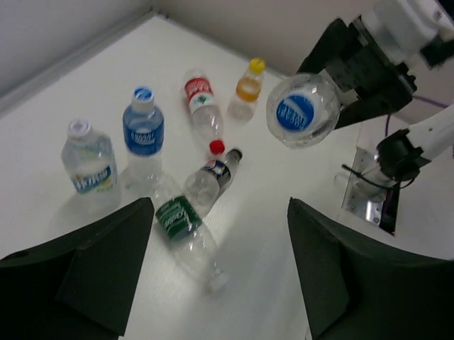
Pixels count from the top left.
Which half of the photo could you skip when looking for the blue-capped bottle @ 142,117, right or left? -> right
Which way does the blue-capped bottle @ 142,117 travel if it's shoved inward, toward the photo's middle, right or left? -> right
